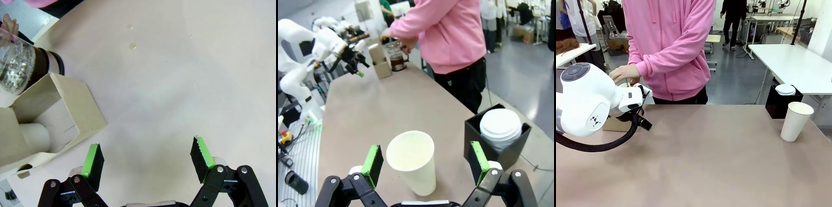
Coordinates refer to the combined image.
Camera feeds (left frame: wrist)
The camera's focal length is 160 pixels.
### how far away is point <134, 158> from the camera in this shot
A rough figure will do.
Measured from the camera, point <134, 158> is 24 centimetres away.

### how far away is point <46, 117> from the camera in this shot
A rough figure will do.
Measured from the camera, point <46, 117> is 27 centimetres away.

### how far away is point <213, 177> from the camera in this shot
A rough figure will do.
Measured from the camera, point <213, 177> is 8 centimetres away.

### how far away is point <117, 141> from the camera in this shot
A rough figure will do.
Measured from the camera, point <117, 141> is 24 centimetres away.

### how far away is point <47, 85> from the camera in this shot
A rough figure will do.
Measured from the camera, point <47, 85> is 19 centimetres away.

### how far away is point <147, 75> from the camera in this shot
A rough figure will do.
Measured from the camera, point <147, 75> is 24 centimetres away.

